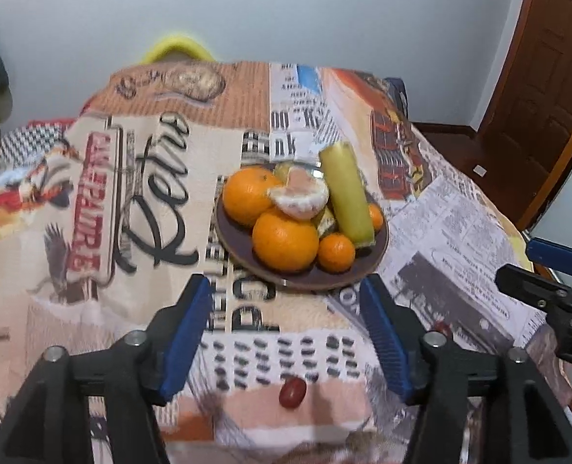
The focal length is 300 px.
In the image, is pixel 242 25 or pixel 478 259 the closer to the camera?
pixel 478 259

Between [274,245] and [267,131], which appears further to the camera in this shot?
[267,131]

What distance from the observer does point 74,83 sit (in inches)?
38.82

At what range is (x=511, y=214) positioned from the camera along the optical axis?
1.415 meters

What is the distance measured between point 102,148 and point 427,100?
6.319 ft

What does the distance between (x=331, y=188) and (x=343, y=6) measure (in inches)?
51.70

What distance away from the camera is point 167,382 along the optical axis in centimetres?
6.8

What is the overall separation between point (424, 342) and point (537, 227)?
1504 mm

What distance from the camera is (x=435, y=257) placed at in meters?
0.332

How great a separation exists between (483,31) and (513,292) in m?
2.144

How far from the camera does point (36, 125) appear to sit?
57.4 centimetres

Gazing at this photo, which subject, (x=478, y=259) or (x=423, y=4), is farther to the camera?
(x=423, y=4)

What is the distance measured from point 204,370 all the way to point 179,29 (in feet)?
4.269

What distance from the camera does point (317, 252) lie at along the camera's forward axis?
28.6 cm

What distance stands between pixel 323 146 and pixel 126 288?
348mm

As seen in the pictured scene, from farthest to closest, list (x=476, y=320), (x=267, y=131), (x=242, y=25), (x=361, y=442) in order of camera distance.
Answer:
(x=242, y=25) > (x=267, y=131) > (x=476, y=320) > (x=361, y=442)

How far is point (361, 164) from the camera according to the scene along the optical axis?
1.414ft

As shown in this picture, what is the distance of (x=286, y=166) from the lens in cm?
34.7

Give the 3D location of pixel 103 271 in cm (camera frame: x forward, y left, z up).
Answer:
(25.6, 17.9, -4.3)

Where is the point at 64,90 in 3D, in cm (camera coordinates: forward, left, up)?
(98.7, 102.9, 61.9)

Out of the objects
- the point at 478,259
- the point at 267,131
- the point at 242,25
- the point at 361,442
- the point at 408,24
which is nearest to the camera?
the point at 361,442

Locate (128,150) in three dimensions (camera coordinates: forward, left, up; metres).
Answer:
(0.381, 0.229, 0.114)

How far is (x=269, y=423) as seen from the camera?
0.190m
